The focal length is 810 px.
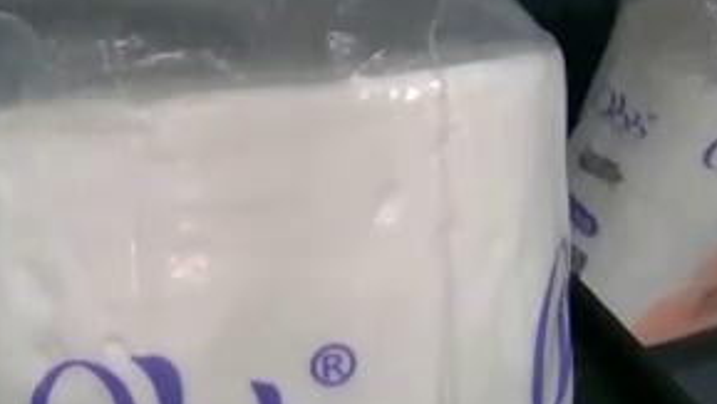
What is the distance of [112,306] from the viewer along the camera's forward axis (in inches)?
3.04

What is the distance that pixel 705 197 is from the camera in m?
0.367

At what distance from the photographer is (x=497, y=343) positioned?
0.286 feet

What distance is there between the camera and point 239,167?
76 mm

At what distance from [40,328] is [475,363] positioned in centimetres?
4.4

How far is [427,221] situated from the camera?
82mm

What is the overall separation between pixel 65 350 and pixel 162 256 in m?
0.014

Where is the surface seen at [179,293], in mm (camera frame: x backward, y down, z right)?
(-77, 9, -17)

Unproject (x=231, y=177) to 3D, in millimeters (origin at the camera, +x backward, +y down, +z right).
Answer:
(-76, -2, -12)

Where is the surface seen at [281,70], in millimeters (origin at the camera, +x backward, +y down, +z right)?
(-78, -12, -8)

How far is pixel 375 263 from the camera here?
0.081 metres

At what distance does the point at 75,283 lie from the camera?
77mm

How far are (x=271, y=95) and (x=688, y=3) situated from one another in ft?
0.960

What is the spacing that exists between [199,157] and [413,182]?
0.80 inches

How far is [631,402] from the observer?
0.349 ft

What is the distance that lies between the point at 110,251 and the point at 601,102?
31.9 cm

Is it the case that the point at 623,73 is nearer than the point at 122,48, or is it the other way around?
the point at 122,48

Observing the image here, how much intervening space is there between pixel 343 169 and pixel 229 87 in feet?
0.043

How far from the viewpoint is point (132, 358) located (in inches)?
3.07

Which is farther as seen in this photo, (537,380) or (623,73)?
(623,73)

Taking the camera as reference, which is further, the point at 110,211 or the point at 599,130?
the point at 599,130
